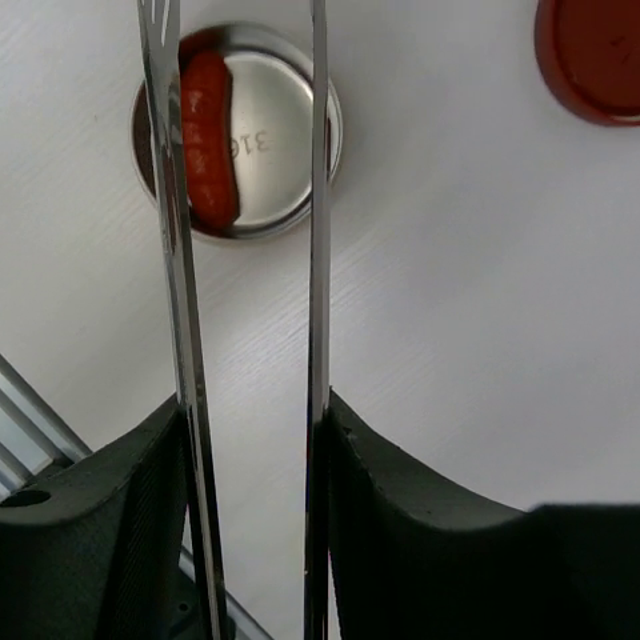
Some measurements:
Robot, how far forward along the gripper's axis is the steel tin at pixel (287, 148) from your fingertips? 20.1 cm
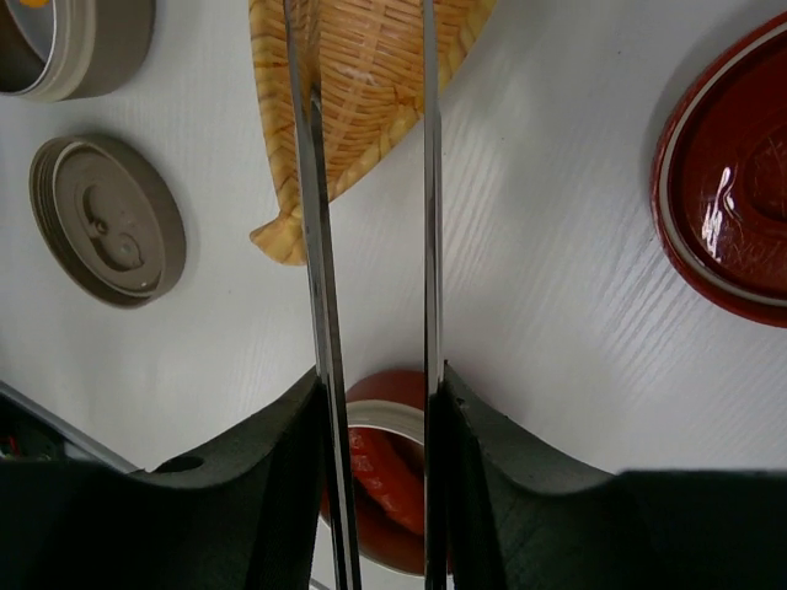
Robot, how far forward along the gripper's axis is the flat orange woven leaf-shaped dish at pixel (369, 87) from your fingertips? 12.9 cm
